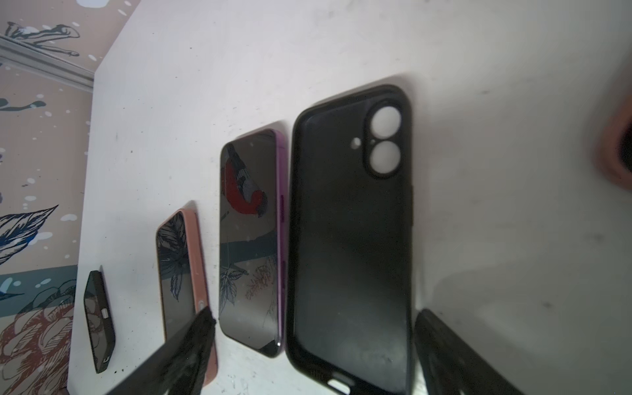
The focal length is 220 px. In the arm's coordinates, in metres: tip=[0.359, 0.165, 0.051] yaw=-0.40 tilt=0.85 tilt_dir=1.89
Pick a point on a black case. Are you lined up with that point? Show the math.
Black case: pixel (347, 335)
Where the gripper would land if lowered straight down: (350, 299)
Error right in the image ~ -0.004 m
Error up in the image ~ -0.019 m
Image right, in the arm's axes = (cos(yaw), sin(yaw)) = (cos(-0.40), sin(-0.40)) = (0.921, -0.389)
Image up, in the arm's axes = (-sin(yaw), cos(yaw)) = (0.389, 0.921)
Move = error right * image right + error up * image up = -0.004 * (0.921, -0.389) + (-0.019) * (0.389, 0.921) = (-0.011, -0.016) m
New position = tip + move = (0.359, 0.165) + (-0.011, -0.016) = (0.348, 0.149) m
Distance to move = sqrt((-0.011)**2 + (-0.016)**2) = 0.019 m
Lined up (within 0.02 m)? 0.019 < 0.02, so yes
